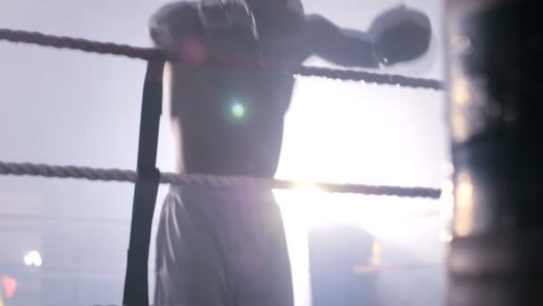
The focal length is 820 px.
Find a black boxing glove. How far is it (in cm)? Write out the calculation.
Position in the image: (400, 35)
Endpoints: (374, 48), (429, 21)
Size in pixels = sqrt((429 - 374)**2 + (48 - 21)**2) = 61 px
Actual size ~ 17.0 cm
Depth = focal length * actual size / size in pixels = 820 * 17.0 / 61 = 228.5 cm
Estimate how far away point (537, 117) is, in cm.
103.5
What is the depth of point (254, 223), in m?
2.059
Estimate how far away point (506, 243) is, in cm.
103.0
